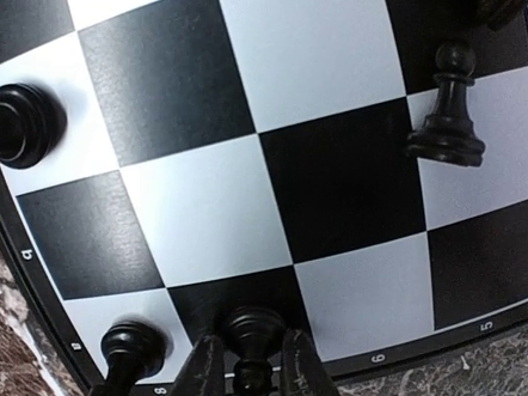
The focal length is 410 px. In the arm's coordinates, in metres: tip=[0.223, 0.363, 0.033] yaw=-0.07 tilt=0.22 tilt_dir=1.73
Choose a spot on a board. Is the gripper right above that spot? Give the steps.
Board: pixel (228, 18)
Spot straight below the gripper: (251, 350)
Offset right in the image ≈ -0.004 m
Offset up in the image ≈ 0.077 m
Image right, in the arm's axes = (cos(yaw), sin(yaw)) = (cos(-0.07), sin(-0.07)) = (0.998, -0.070)
Image up, in the arm's axes = (-sin(yaw), cos(yaw)) = (0.070, 0.998)
Move = offset right · image right + offset up · image up = -0.004 · (0.998, -0.070) + 0.077 · (0.070, 0.998) = (0.001, 0.077) m
Target = tip + move = (0.223, 0.363) + (0.001, 0.077) = (0.224, 0.440) m
Distance to move = √(0.001² + 0.077²) = 0.077 m
Lined up (within 0.02 m)? 0.077 ≥ 0.02, so no
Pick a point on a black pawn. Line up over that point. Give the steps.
Black pawn: pixel (446, 140)
Spot straight below the gripper: (251, 350)
Offset right in the image ≈ 0.035 m
Offset up in the image ≈ 0.056 m
Image right, in the arm's axes = (cos(yaw), sin(yaw)) = (cos(-0.07), sin(-0.07)) = (0.998, -0.070)
Image up, in the arm's axes = (-sin(yaw), cos(yaw)) = (0.070, 0.998)
Move = offset right · image right + offset up · image up = 0.035 · (0.998, -0.070) + 0.056 · (0.070, 0.998) = (0.039, 0.053) m
Target = tip + move = (0.223, 0.363) + (0.039, 0.053) = (0.262, 0.416) m
Distance to move = √(0.039² + 0.053²) = 0.066 m
Already lined up (within 0.02 m)? 0.066 ≥ 0.02, so no
